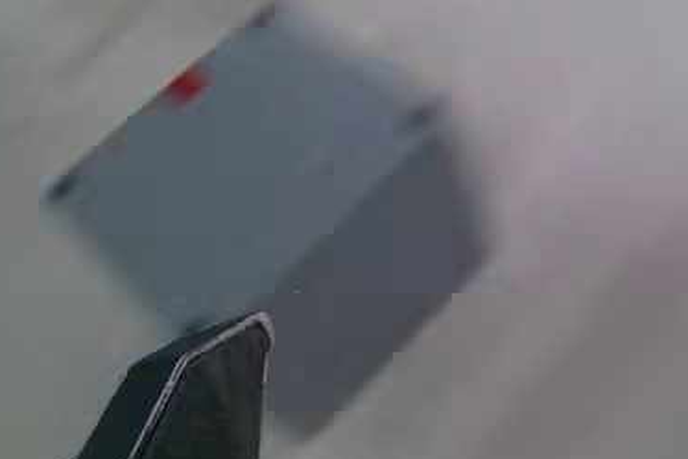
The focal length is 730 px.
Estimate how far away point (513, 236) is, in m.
0.21
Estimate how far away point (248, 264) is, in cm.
15.0
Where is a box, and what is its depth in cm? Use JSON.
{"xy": [270, 190], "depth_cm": 15.7}
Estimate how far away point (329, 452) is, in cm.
17.6
